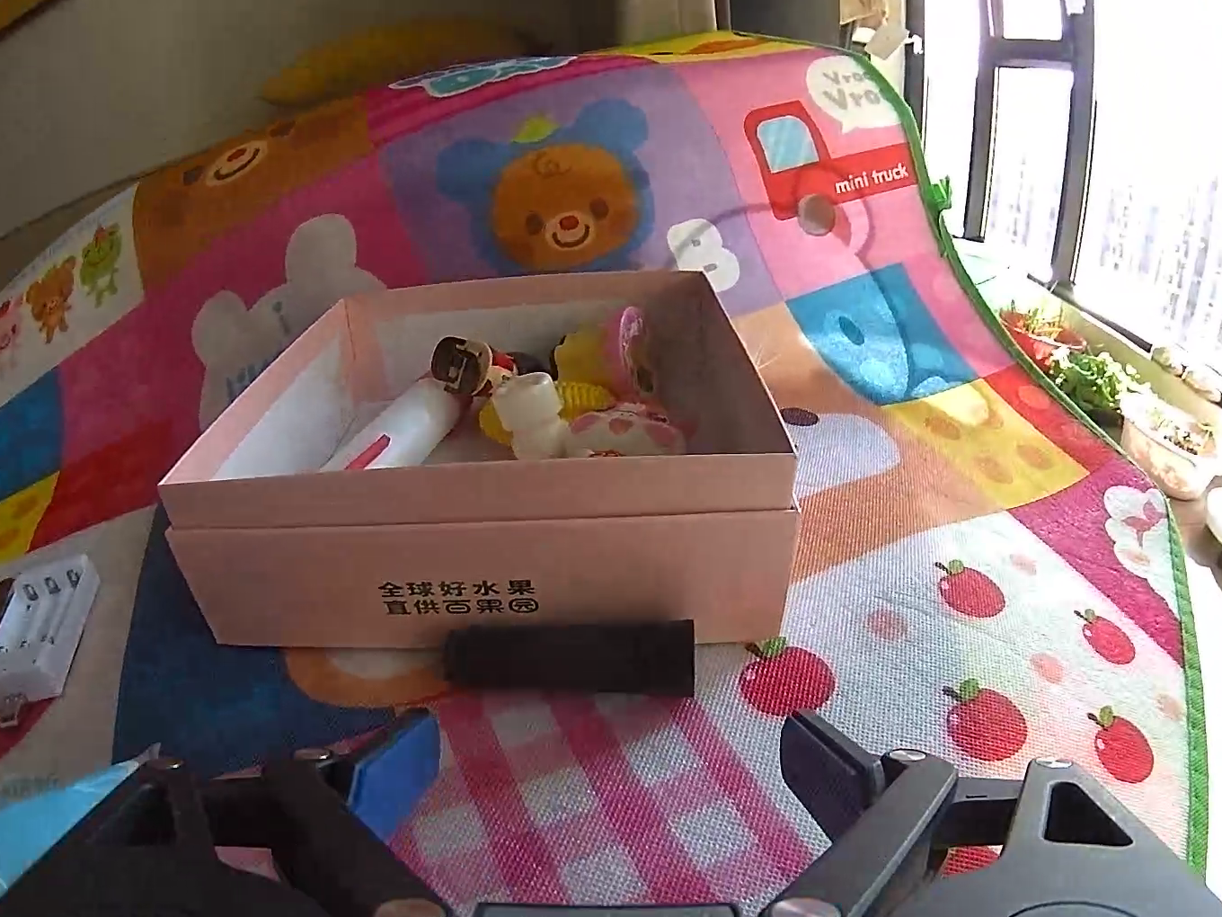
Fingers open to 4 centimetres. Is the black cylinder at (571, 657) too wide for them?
No
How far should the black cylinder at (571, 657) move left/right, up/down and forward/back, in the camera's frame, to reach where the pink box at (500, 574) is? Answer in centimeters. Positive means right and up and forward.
(-2.1, 2.4, -0.2)
